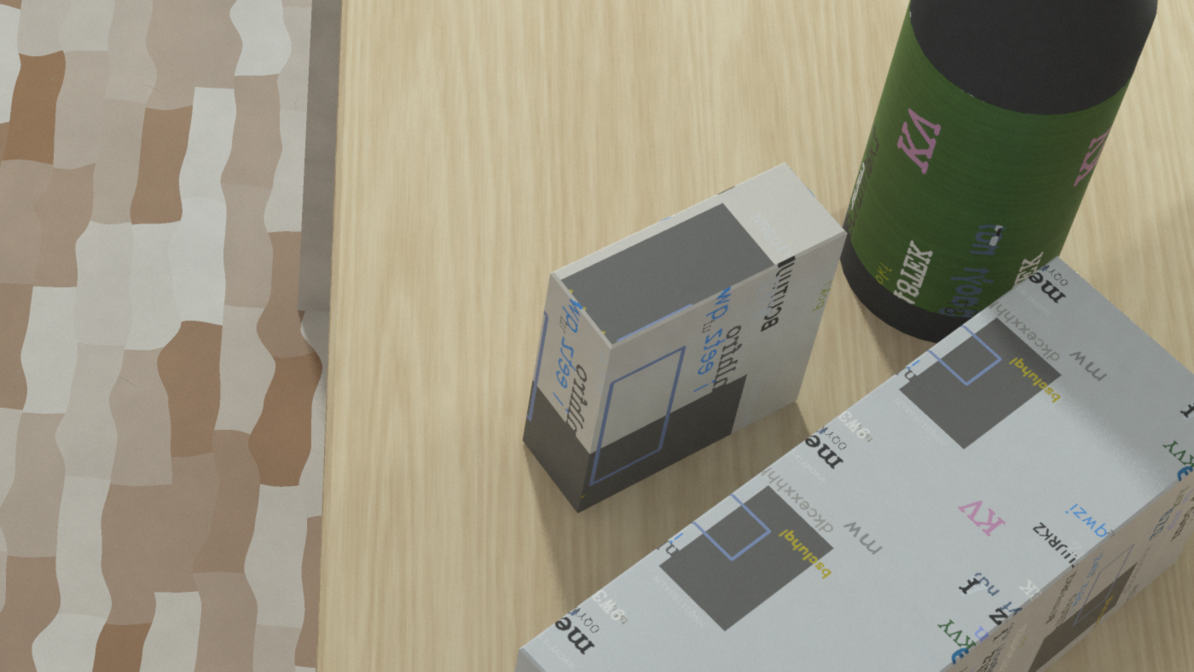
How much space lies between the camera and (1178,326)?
892 mm

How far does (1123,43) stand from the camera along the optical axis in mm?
777

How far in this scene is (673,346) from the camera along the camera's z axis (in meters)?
0.779

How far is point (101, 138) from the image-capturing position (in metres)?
1.787

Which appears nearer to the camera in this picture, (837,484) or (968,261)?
(837,484)

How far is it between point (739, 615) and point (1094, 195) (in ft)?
0.859

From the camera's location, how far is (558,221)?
888mm

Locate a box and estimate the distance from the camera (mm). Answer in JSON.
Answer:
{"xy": [679, 334], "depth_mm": 775}

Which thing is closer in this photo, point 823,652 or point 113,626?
point 823,652

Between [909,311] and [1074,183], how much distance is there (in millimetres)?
72

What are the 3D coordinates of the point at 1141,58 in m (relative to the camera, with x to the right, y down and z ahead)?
(0.186, -0.095, 0.959)

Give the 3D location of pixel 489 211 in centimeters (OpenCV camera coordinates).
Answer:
(-3.4, -4.0, 88.8)

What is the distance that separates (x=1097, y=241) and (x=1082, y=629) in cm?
15.4

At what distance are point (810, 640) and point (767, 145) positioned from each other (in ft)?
0.789

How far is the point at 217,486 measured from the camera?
1.645 m

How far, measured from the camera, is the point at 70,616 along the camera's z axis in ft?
5.195

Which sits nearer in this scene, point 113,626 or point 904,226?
point 904,226

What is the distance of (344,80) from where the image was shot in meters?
0.913
